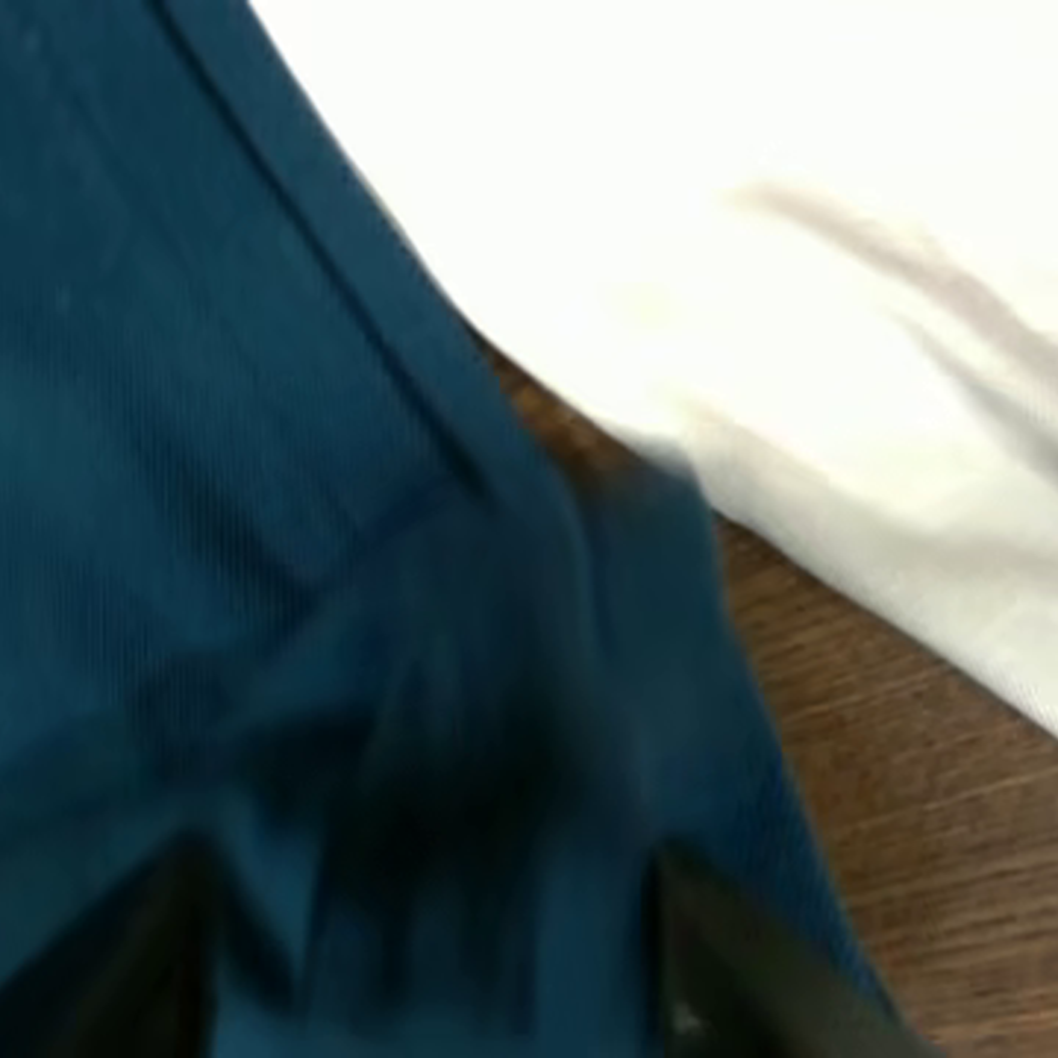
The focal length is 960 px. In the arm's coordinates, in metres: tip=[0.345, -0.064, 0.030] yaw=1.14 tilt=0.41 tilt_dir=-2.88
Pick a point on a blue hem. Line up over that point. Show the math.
Blue hem: at (483, 739)
Spot straight below the gripper: (510, 762)
Error right in the image: about -0.003 m
Error up in the image: about 0.003 m
Image right, in the arm's axes = (cos(yaw), sin(yaw)) = (cos(1.14), sin(1.14)) = (0.418, 0.909)
Image up, in the arm's axes = (-sin(yaw), cos(yaw)) = (-0.909, 0.418)
Move = error right * image right + error up * image up = -0.003 * (0.418, 0.909) + 0.003 * (-0.909, 0.418) = (-0.004, -0.001) m
Goal = tip + move = (0.345, -0.064) + (-0.004, -0.001) = (0.341, -0.065) m
Distance to move = sqrt((-0.004)^2 + (-0.001)^2) = 0.004 m
Lined up already (within 0.02 m)? 0.004 < 0.02, so yes
